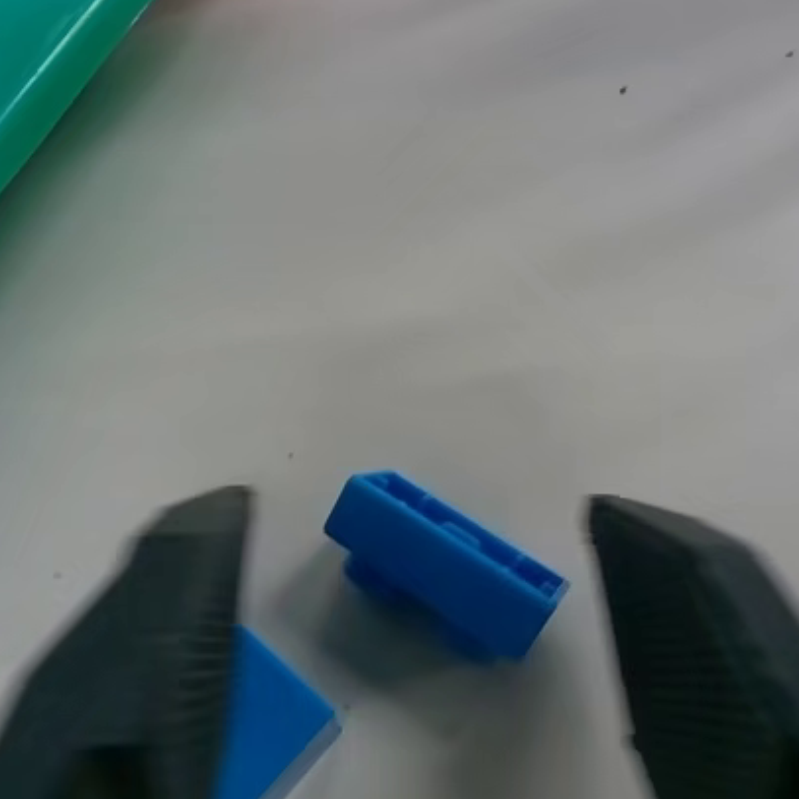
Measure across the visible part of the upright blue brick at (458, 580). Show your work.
Actual span ~ 3.3 cm
Endpoints: (335, 502), (540, 631)
Span in pixels = sqrt((540 - 335)**2 + (631 - 502)**2) = 242 px
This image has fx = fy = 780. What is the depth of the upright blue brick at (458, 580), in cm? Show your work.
Distance = focal length * actual span / span in pixels = 780 * 3.3 / 242 = 10.6 cm
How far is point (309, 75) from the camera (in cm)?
16.8
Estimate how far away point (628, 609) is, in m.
0.099
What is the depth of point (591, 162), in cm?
14.8
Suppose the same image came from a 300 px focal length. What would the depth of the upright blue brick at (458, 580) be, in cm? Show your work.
Distance = focal length * actual span / span in pixels = 300 * 3.3 / 242 = 4.1 cm
